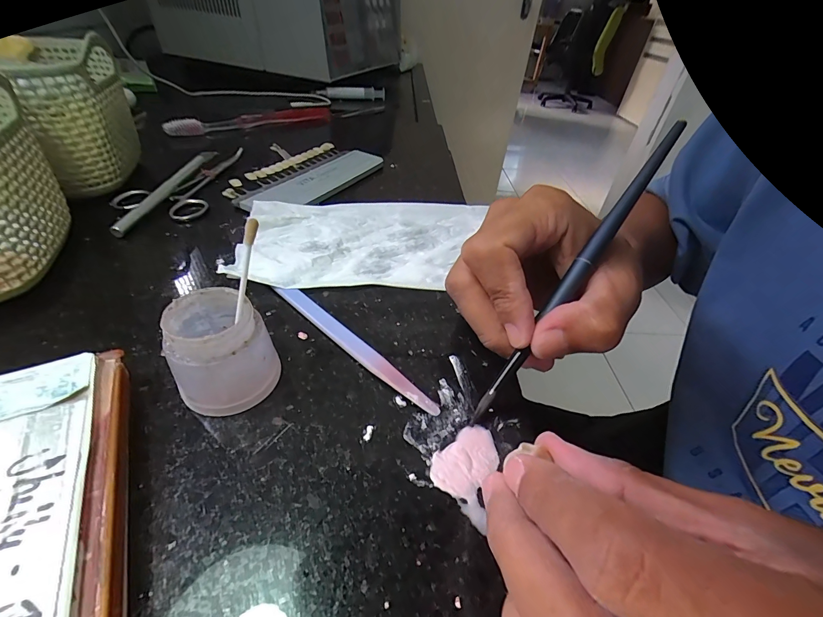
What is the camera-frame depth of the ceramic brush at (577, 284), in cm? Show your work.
Edge pixels: (679, 120), (476, 423)
True size across the line of sight ≈ 16.1 cm
Size in the image = √((679 - 476)² + (423 - 120)²) = 365 px
Focal length ≈ 360 px
Depth = focal length × true size / size in the image = 360 × 16.1 / 365 = 15.9 cm
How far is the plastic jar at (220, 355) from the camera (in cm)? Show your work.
Edge pixels: (192, 291), (245, 411)
True size across the line of sight ≈ 5.3 cm
Size in the image = √((245 - 192)² + (411 - 291)²) = 131 px
Depth = focal length × true size / size in the image = 360 × 5.3 / 131 = 14.6 cm
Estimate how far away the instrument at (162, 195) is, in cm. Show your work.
Edge pixels: (113, 235), (208, 151)
True size across the line of sight ≈ 9.8 cm
Size in the image = √((208 - 113)² + (235 - 151)²) = 127 px
Depth = focal length × true size / size in the image = 360 × 9.8 / 127 = 27.8 cm
